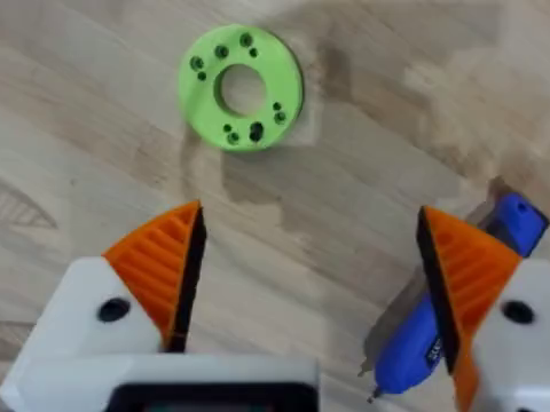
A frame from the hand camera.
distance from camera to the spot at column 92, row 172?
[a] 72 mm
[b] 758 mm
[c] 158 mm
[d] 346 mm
[d] 346 mm
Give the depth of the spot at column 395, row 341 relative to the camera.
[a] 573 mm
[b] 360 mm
[b] 360 mm
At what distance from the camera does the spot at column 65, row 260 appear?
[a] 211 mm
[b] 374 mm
[b] 374 mm
